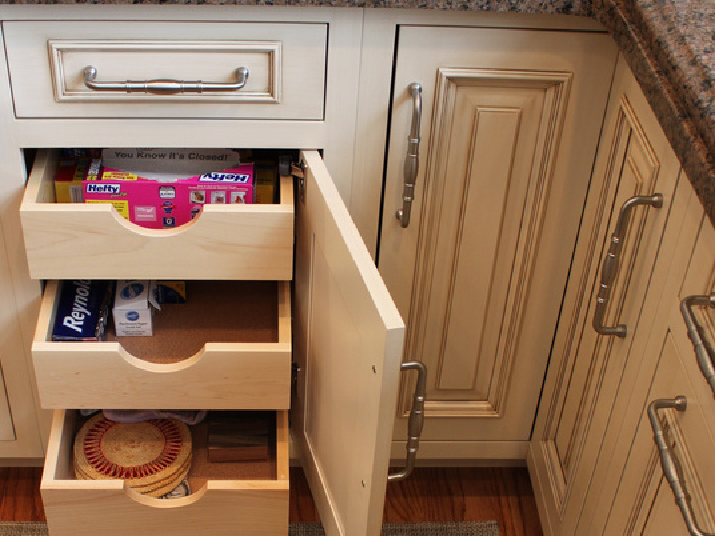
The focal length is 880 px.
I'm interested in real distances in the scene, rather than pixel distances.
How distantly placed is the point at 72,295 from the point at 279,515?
0.42 m

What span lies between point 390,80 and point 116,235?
393mm

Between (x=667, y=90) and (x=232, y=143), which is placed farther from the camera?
(x=232, y=143)

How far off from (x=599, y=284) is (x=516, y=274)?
155 millimetres

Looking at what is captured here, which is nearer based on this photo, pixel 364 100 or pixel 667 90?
pixel 667 90

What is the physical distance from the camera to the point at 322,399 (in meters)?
1.15

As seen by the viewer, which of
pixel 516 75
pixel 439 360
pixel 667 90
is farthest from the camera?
pixel 439 360

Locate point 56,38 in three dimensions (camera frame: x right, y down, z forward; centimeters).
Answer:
(-36, -27, 103)

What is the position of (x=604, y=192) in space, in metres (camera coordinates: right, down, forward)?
(0.32, -0.10, 1.16)

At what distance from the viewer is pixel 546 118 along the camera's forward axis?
115 centimetres

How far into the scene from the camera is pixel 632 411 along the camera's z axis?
1014 mm

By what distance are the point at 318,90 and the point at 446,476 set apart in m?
0.77

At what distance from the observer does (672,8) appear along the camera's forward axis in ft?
3.18

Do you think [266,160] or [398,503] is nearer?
[266,160]

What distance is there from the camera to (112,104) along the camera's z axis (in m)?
1.08

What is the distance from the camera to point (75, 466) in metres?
1.24

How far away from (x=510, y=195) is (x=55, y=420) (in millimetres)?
711

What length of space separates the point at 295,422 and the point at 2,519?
0.52 m

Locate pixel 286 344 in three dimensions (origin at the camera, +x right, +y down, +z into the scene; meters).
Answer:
(-0.09, 0.10, 1.14)

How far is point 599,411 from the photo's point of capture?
1.14 meters

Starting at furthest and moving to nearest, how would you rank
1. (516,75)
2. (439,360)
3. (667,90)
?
(439,360)
(516,75)
(667,90)

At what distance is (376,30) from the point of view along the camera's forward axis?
3.49ft

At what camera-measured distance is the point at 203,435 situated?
1.35 meters
